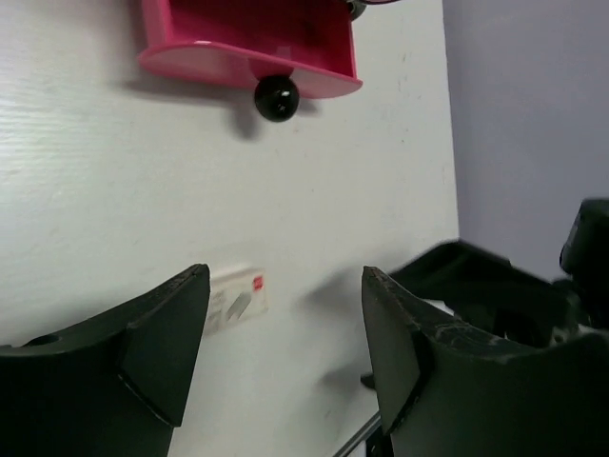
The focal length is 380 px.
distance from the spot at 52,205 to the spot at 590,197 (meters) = 0.660
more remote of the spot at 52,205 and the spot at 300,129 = spot at 300,129
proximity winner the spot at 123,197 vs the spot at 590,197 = spot at 123,197
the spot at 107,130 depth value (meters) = 0.198
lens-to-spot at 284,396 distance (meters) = 0.297
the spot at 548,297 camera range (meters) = 0.217
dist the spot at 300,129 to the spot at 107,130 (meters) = 0.162
